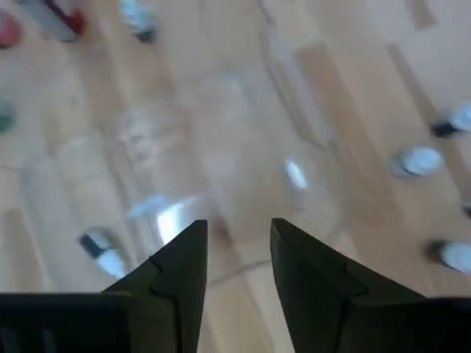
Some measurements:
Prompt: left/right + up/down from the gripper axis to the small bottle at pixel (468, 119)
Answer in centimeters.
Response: 16.8 cm right, 2.0 cm up.

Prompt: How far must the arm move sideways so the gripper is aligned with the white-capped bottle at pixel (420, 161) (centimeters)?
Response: 13.4 cm right.

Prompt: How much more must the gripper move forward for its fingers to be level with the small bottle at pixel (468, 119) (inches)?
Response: About 4.9 in.

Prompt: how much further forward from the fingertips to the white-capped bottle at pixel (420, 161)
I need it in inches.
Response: About 4.5 in.

